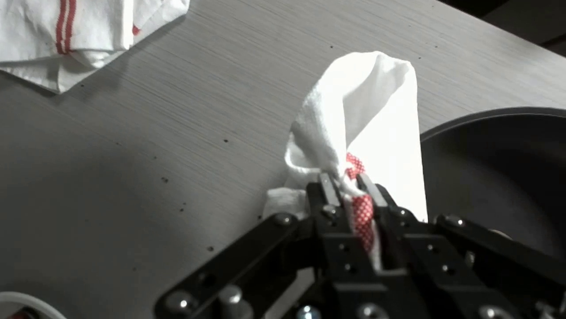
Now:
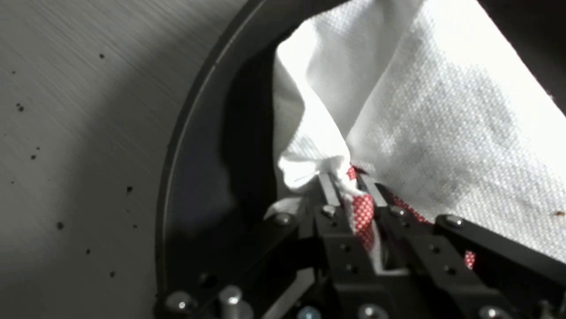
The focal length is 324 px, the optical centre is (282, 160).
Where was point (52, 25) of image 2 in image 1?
[184, 125]
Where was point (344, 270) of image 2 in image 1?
on the gripper
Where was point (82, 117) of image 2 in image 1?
[216, 179]
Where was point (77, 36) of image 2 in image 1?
[205, 130]
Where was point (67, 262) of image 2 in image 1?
hidden
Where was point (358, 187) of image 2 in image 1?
moved
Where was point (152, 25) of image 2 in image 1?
[262, 120]
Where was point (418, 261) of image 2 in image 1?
on the gripper
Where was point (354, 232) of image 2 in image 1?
moved
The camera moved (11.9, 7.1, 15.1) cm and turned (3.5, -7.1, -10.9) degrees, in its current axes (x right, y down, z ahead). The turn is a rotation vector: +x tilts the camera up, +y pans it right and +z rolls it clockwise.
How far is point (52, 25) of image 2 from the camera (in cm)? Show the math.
In image 1: (184, 125)
Lens distortion: small
With the camera's turn undone = (184, 125) rotated by (-3.5, 7.1, 10.9) degrees = (233, 132)
Disparity in x = 233 − 52 = 181 px
Pixels from centre = 233 − 282 = -49 px
Depth = (focal length × move right − pixels from centre × move ahead) / disparity = (324 × 11.9 − (-49) × 15.1) / 181 = (3855.6 − (-739.9)) / 181 = 4595.5 / 181 = 25.4 cm
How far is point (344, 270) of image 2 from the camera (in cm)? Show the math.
In image 1: it moves with the camera, so can't triangulate
Depth by eye ≈ 8.9 cm
